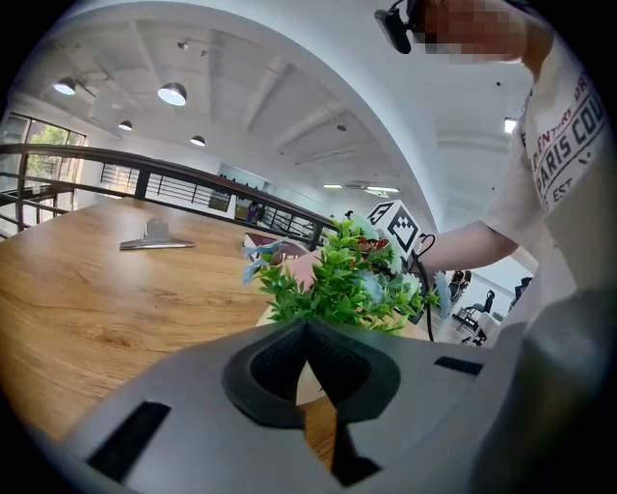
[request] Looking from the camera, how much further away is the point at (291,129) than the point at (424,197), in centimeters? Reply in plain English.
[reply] My estimate is 138 cm.
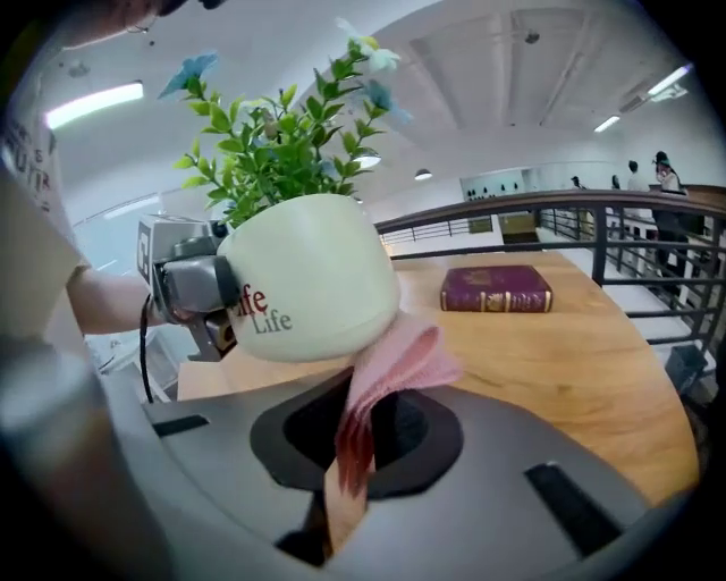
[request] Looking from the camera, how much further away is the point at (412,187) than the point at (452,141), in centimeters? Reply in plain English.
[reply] My estimate is 138 cm.
